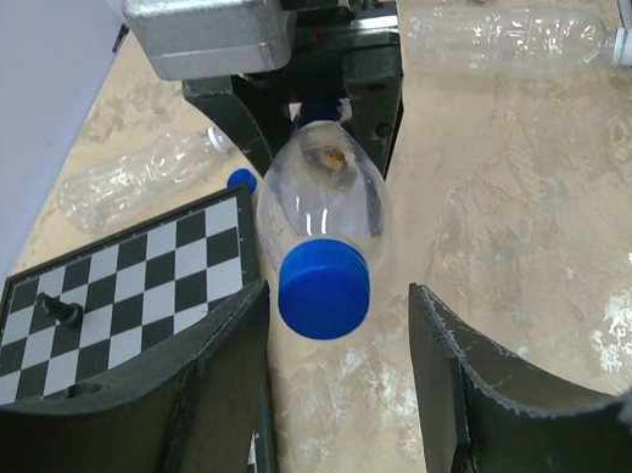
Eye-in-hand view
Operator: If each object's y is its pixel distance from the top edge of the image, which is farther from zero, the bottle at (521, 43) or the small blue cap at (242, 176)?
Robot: the small blue cap
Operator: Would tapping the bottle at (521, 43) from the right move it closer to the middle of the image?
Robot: yes
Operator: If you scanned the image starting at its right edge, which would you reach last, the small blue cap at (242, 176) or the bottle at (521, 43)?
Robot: the small blue cap
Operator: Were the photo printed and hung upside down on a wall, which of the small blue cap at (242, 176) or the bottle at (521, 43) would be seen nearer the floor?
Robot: the bottle
